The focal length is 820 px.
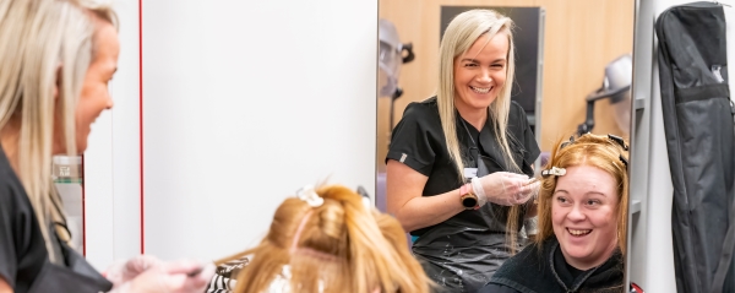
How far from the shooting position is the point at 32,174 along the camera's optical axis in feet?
4.30

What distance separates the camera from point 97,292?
4.82ft

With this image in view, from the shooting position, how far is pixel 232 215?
102 inches

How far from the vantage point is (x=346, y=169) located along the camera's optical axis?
253 cm

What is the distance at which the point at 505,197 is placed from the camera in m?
2.36

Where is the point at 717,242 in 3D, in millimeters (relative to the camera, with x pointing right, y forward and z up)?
(1001, 2357, -273)

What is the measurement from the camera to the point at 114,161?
8.07ft

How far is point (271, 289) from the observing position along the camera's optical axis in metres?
1.35

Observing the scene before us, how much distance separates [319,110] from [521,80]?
615 mm

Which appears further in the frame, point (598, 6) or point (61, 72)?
point (598, 6)

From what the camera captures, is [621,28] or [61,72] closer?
[61,72]

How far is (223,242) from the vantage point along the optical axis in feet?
8.58

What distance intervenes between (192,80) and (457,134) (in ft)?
2.74

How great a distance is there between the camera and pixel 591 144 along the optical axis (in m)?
2.29

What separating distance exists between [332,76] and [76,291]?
49.0 inches

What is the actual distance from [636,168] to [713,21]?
474mm

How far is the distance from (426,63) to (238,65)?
0.59m

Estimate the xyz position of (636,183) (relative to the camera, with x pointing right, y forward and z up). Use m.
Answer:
(0.78, 2.38, -0.11)

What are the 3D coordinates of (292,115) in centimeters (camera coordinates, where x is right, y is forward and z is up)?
(-23, 254, 9)

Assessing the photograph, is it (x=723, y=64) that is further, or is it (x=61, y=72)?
(x=723, y=64)

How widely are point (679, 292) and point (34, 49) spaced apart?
1921mm
